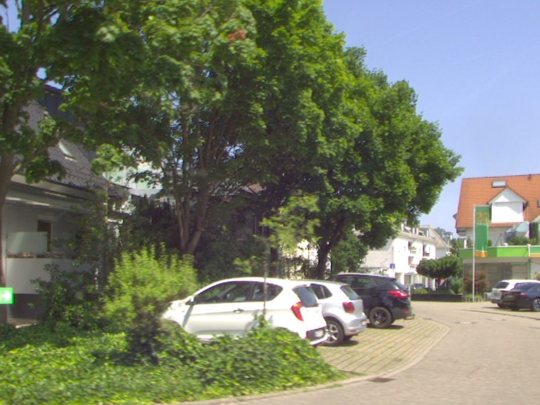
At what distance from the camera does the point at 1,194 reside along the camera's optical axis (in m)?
9.62

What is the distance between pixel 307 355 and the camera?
808 cm

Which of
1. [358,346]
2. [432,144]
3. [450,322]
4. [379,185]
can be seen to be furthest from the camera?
[432,144]

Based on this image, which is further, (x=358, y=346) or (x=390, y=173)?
(x=390, y=173)

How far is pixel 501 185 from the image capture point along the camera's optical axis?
56.8m

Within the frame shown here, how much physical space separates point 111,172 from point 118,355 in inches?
155

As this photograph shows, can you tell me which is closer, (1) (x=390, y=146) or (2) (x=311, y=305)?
(2) (x=311, y=305)

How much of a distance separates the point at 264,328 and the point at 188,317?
7.91 ft

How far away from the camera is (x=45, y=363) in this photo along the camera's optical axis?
7545mm

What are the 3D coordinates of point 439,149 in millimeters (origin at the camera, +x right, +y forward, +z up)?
(7473, 25019, 2203)

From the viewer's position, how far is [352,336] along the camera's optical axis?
13.5 m

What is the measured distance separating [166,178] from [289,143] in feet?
10.8

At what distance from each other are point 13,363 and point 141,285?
2.05 m

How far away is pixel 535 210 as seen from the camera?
51.5m

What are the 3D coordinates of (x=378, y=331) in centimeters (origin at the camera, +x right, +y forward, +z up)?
(322, 1624, -370)

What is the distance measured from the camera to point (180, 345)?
759cm

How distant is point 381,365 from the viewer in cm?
1003

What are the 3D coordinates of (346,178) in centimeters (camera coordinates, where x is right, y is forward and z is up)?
(257, 1888, 75)

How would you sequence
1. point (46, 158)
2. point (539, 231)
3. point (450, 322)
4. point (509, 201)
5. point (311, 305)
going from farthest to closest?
point (509, 201), point (539, 231), point (450, 322), point (46, 158), point (311, 305)

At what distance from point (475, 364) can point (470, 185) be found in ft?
169

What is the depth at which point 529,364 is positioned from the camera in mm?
10046

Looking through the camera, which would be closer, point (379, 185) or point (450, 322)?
point (379, 185)

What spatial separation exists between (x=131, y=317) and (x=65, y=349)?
1873 mm
